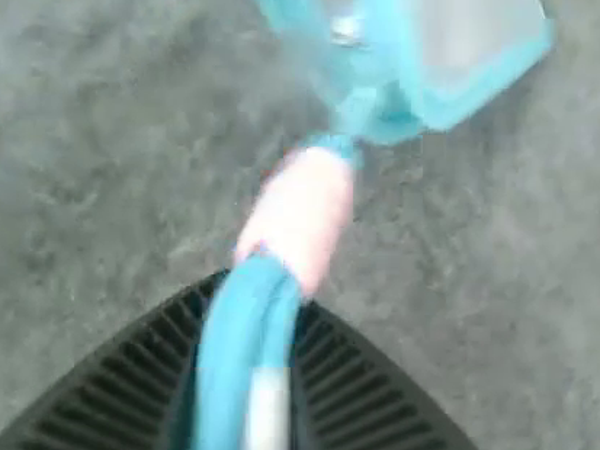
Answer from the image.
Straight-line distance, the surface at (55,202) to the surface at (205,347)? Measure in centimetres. About 18.9 centimetres, straight-line.
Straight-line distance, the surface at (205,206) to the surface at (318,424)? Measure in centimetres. About 19.8 centimetres, straight-line.
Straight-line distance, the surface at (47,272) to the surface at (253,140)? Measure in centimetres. About 10.3 centimetres, straight-line.
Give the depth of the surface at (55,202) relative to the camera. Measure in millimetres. Maybe 275 millimetres.
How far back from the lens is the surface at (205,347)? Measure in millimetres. Roughly 110 millimetres from the viewpoint.
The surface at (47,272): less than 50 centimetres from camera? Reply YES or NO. YES.
